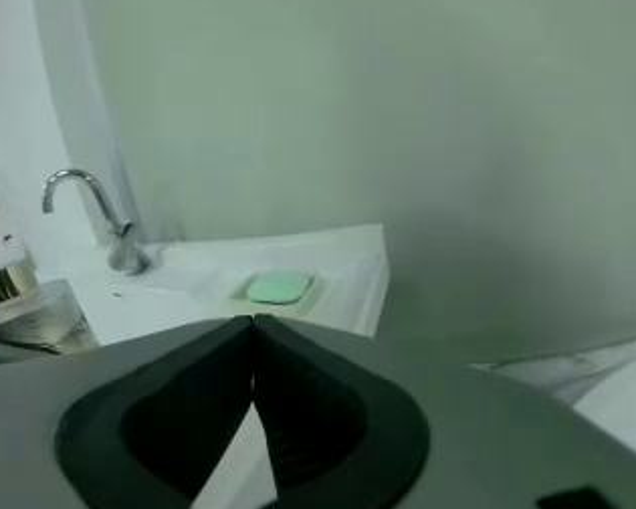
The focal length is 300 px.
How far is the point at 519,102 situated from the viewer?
400 mm

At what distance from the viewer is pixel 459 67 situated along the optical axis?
15.85 inches

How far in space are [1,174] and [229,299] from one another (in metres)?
1.65

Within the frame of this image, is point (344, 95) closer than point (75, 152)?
Yes

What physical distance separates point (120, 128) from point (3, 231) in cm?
114.9

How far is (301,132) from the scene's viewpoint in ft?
1.76

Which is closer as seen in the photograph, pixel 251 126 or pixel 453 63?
pixel 453 63

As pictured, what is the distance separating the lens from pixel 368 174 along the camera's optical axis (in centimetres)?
53.6

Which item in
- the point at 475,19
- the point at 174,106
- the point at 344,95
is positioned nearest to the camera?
the point at 475,19

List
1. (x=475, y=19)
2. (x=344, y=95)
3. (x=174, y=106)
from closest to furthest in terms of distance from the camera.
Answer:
(x=475, y=19)
(x=344, y=95)
(x=174, y=106)

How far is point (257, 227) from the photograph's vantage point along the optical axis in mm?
677

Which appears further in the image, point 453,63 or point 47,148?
point 47,148

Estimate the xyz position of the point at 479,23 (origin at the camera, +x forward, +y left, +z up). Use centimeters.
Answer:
(35.9, -26.3, 32.2)

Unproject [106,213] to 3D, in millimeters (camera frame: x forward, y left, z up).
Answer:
(543, 442, 68)

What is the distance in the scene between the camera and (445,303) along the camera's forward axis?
0.60 m

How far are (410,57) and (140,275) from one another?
2.184 ft

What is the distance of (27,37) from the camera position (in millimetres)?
495

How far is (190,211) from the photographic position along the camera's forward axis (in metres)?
0.74

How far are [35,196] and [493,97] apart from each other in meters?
1.44

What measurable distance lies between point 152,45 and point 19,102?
2.139 feet

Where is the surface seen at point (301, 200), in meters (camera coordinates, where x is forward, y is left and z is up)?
(0.608, 0.031, 0.106)

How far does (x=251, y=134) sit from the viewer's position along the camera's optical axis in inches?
22.64

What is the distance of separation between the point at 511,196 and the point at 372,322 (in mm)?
314
